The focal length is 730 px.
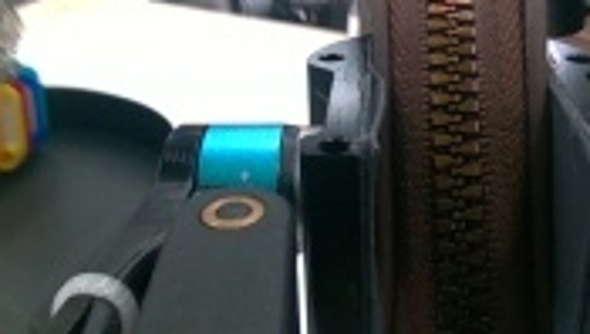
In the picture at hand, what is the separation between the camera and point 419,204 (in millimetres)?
95

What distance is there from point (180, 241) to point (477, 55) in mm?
46

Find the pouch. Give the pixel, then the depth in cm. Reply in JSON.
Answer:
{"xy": [453, 197], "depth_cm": 9.4}

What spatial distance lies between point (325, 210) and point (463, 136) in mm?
23

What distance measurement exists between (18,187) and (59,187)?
20 millimetres

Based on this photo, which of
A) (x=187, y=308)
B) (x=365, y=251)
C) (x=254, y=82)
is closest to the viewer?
(x=187, y=308)

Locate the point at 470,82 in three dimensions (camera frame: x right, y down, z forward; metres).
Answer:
(0.023, -0.011, 0.093)

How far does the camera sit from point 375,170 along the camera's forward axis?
83mm

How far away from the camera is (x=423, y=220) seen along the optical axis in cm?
9.5

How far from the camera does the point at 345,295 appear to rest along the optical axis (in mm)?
86

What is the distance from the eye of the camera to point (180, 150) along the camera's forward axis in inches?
3.82

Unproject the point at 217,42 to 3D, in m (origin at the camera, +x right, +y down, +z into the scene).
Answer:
(-0.062, -0.103, 0.608)

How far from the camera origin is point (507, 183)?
0.300 feet

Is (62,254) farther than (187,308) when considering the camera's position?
Yes

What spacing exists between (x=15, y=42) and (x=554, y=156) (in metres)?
0.348

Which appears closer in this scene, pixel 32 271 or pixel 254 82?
pixel 32 271

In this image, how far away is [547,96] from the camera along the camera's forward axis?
0.299ft

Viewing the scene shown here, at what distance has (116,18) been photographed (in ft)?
2.105
